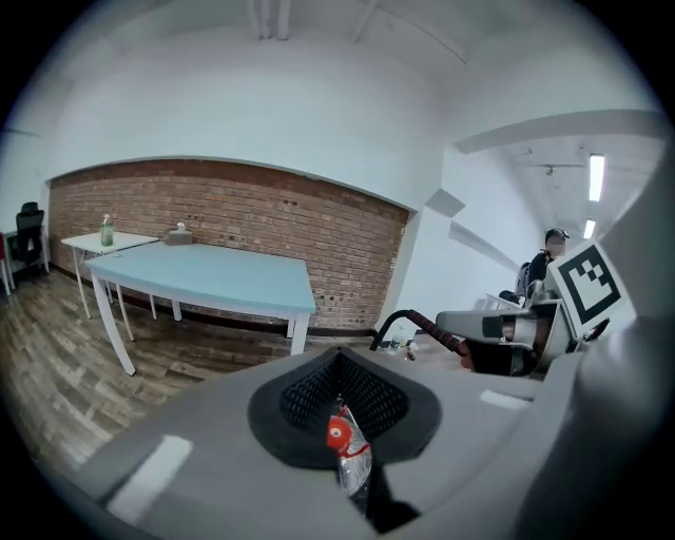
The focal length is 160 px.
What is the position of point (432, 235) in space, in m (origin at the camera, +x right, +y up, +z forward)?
(0.898, 0.320, 1.342)

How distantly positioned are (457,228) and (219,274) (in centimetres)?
220.5

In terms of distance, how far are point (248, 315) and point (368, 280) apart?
3.812 feet

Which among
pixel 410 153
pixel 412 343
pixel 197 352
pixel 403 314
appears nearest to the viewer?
pixel 403 314

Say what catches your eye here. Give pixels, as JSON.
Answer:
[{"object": "red cap", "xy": [338, 434]}]

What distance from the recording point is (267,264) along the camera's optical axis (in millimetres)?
950

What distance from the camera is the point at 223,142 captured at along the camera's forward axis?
784mm

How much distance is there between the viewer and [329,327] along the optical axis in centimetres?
153.5

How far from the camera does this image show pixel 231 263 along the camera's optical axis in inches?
31.41

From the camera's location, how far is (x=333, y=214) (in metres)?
1.260

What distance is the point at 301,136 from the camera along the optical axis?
919mm

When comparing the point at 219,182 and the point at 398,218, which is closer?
the point at 219,182

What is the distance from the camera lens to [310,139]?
3.091 ft

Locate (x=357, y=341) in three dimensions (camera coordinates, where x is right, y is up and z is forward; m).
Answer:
(0.206, -0.746, 1.562)

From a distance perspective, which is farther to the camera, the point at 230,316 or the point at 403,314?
the point at 230,316

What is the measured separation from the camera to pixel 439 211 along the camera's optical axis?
1.299 metres

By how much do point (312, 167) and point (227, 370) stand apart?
1536 mm

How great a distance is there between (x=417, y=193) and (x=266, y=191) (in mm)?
1271
